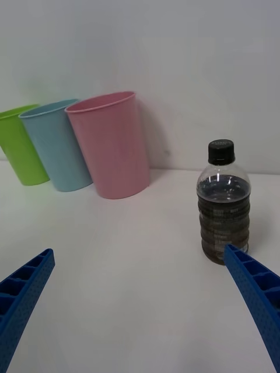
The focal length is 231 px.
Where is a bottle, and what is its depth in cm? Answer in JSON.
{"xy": [223, 204], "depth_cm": 28.4}
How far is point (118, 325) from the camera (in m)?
0.296
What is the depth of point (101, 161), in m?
0.515
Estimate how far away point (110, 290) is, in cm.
34.5
